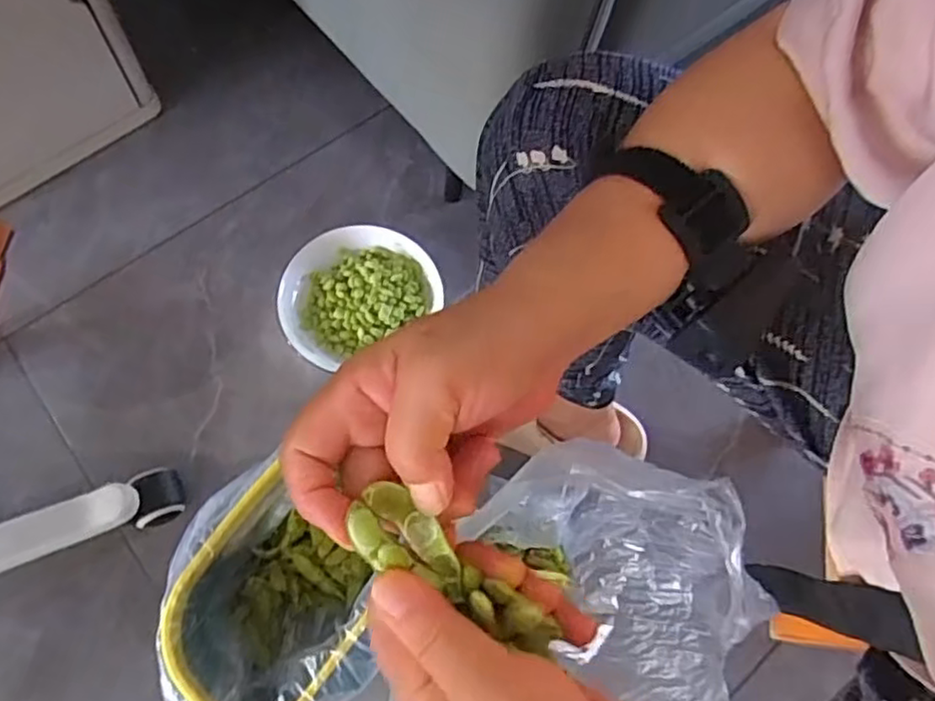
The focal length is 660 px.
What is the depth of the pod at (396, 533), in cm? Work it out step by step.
Opposite edges: (361, 493), (460, 597)
Real size ≈ 5.2 cm
Size in the image = √((460 - 361)² + (597 - 493)²) = 144 px
Distance = focal length × real size / size in the image = 660 × 5.2 / 144 = 23.8 cm
